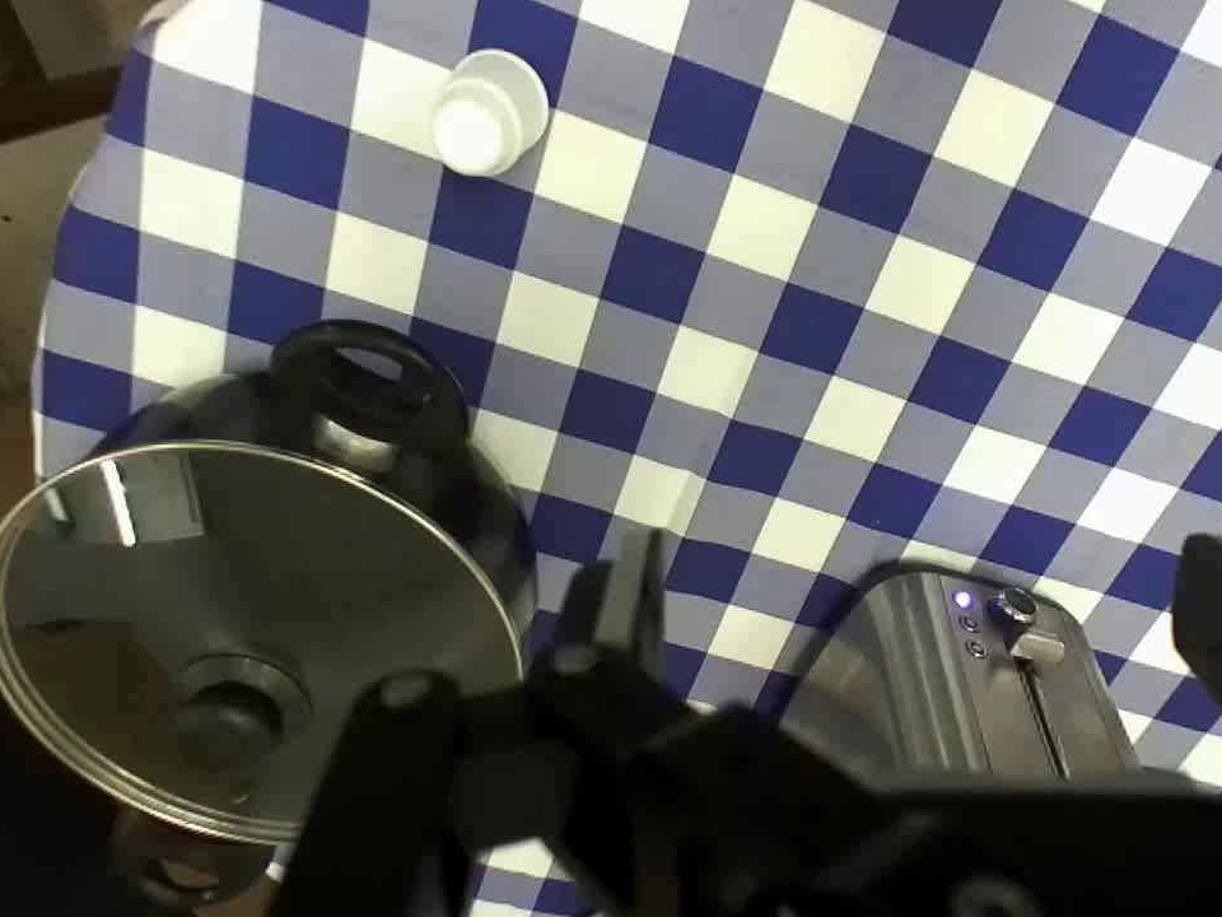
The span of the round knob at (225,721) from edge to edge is 5 centimeters.
